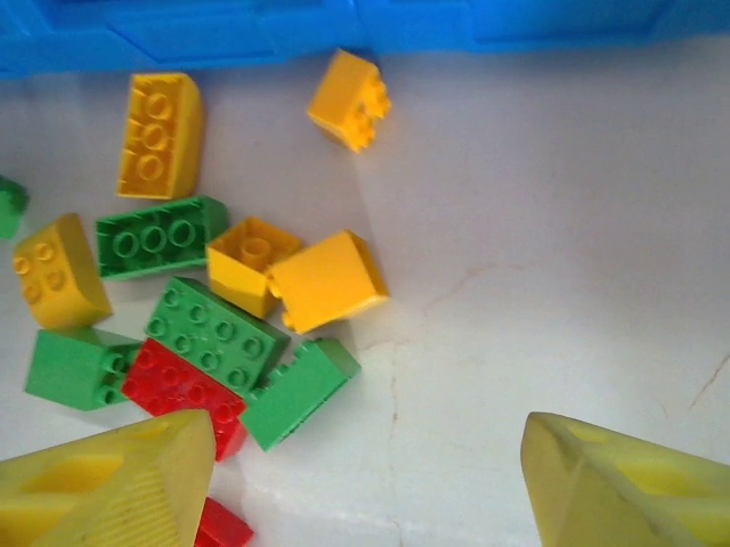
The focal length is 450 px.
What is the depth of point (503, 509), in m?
0.193
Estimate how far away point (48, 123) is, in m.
0.268
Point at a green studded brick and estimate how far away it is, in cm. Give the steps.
Pixel: (213, 335)
Edges: (196, 366), (233, 306)
Apparent size = sqrt((233 - 196)**2 + (366 - 306)**2) = 70 px
Physical size ~ 3.2 cm
Depth = focal length * physical size / apparent size = 450 * 3.2 / 70 = 20.6 cm
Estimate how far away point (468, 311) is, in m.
0.204
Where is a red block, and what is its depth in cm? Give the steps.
Pixel: (163, 382)
Edges: (134, 362), (243, 439)
Apparent size = sqrt((243 - 134)**2 + (439 - 362)**2) = 133 px
Physical size ~ 6.4 cm
Depth = focal length * physical size / apparent size = 450 * 6.4 / 133 = 21.7 cm
